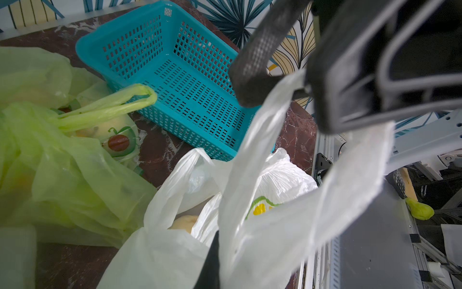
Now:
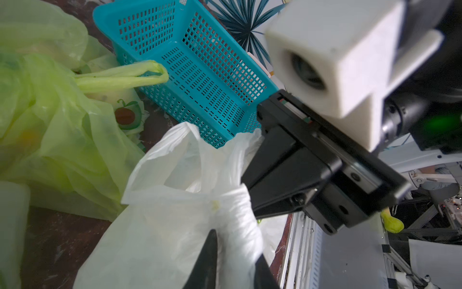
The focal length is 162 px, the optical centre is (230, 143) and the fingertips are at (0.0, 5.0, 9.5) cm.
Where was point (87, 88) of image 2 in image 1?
[73, 126]
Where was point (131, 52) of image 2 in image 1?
[116, 79]
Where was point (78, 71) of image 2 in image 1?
[68, 106]
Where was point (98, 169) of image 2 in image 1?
[94, 203]
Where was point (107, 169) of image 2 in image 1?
[104, 202]
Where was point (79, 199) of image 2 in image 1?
[83, 231]
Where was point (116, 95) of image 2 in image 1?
[107, 125]
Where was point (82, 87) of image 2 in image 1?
[68, 126]
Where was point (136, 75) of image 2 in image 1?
[122, 103]
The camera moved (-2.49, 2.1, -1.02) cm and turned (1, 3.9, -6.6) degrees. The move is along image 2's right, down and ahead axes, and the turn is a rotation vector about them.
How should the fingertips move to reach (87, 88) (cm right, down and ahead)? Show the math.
Same point in image 1: (73, 126)
Lens distortion: small
With the camera's turn undone = (73, 126) rotated by (-1, -3.9, 6.6) degrees = (54, 108)
Parallax in x = 54 - 87 = -33 px
Pixels from centre = 54 - 230 = -176 px
Depth = (focal length × move right - pixels from centre × move ahead) / parallax = (162 × (-2.49) - (-176) × (-1.02)) / (-33) = (-403.38 - 179.52) / (-33) = -582.9 / (-33) = 17.7 cm
Right of the camera ≈ -15.7 cm
Down from the camera ≈ -5.7 cm
From the fingertips = (right, down, depth) - fingertips = (-15.7, -5.7, 17.7) - (0.0, 5.0, 9.5) = (-15.7, -10.7, 8.2) cm
Between the fingers? no
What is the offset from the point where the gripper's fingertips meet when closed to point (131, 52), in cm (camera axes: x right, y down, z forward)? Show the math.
Same point in image 1: (116, 79)
Lens distortion: small
With the camera's turn undone = (116, 79) rotated by (-1, -3.9, 6.6) degrees = (108, 65)
Parallax in x = 108 - 131 = -23 px
Pixels from centre = 108 - 230 = -122 px
Depth = (focal length × move right - pixels from centre × move ahead) / parallax = (162 × (-2.49) - (-122) × (-1.02)) / (-23) = (-403.38 - 124.44) / (-23) = -527.82 / (-23) = 22.9 cm
Right of the camera ≈ -14.0 cm
Down from the camera ≈ -12.1 cm
From the fingertips = (right, down, depth) - fingertips = (-14.0, -12.1, 22.9) - (0.0, 5.0, 9.5) = (-14.0, -17.1, 13.4) cm
Between the fingers? no
